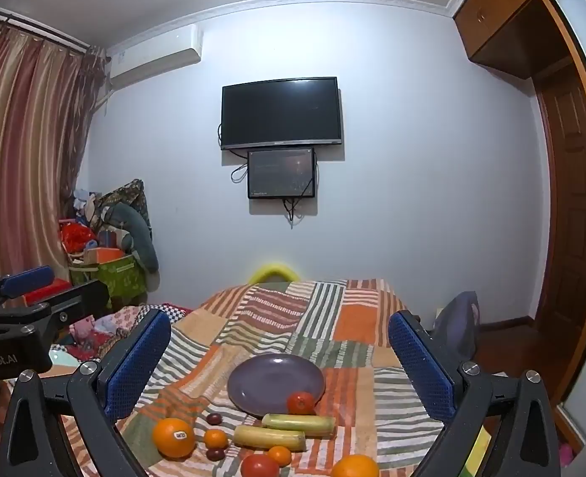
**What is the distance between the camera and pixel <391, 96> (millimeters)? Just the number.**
1380

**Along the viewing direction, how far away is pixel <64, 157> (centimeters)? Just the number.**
134.8

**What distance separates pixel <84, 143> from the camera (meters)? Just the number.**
1.572

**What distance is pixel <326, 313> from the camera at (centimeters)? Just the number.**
74.9

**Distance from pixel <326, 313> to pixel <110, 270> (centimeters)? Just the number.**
134.6

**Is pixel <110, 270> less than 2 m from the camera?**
yes

